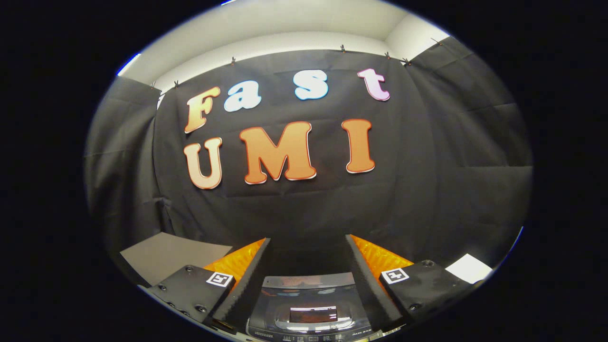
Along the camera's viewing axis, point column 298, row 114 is 75.5 cm out.
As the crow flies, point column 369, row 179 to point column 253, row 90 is 90.5 cm.
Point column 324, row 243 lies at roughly 80.7 cm from the camera.
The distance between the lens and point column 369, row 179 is 79.2 cm.
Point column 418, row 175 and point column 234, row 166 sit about 111.4 cm from each other.
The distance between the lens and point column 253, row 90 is 74.9 cm.
